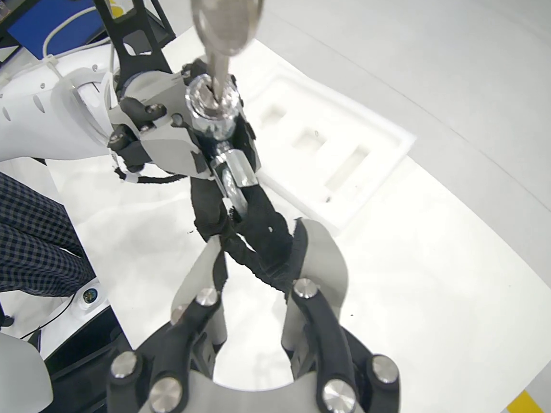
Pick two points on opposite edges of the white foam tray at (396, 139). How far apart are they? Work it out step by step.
Physical span ≈ 22.3 cm
Opposite edges: (279, 194), (346, 97)
Span in the image = √((346 - 279)² + (194 - 97)²) = 118 px
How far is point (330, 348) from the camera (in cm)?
6.8
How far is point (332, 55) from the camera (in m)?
1.124
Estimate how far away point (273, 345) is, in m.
0.368
